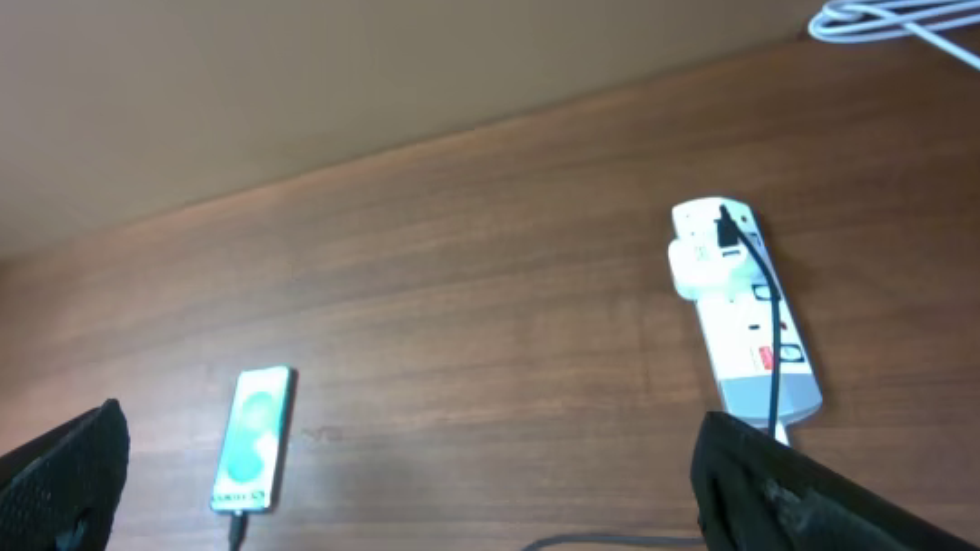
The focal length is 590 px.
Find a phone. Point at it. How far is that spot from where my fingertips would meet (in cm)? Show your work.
Where the fingertips would meet: pixel (409, 439), depth ≈ 9.5 cm
Phone: pixel (245, 493), depth ≈ 56.6 cm
Ahead = object depth − fingertip depth = 56.6 − 9.5 = 47.1 cm
Right of the fingertips ≈ -16.0 cm
Down from the fingertips ≈ 22.7 cm
Straight-line distance = √(ahead² + right² + down²) = √(47.1² + (-16.0)² + 22.7²) = 54.7 cm
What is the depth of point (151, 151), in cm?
81.3
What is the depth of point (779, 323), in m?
0.46
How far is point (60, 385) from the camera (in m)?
0.77
